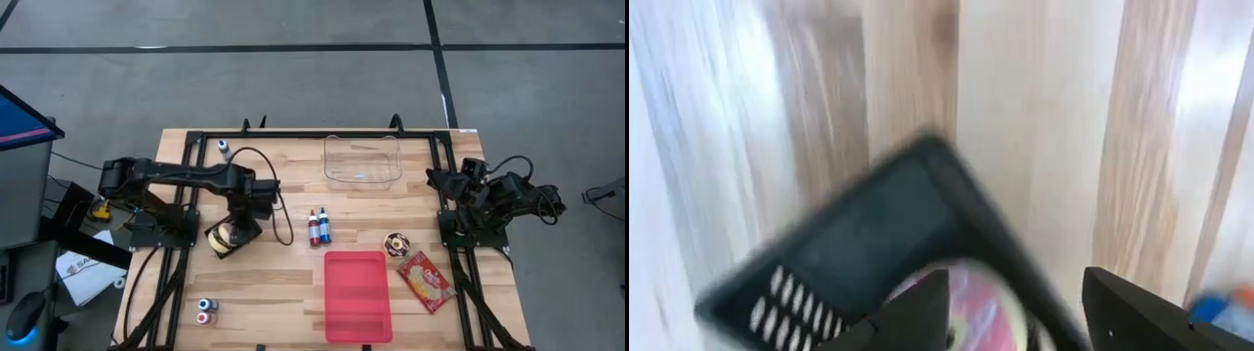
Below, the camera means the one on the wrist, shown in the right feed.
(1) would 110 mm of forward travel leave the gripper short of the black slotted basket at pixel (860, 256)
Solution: No
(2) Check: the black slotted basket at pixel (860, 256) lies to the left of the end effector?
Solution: Yes
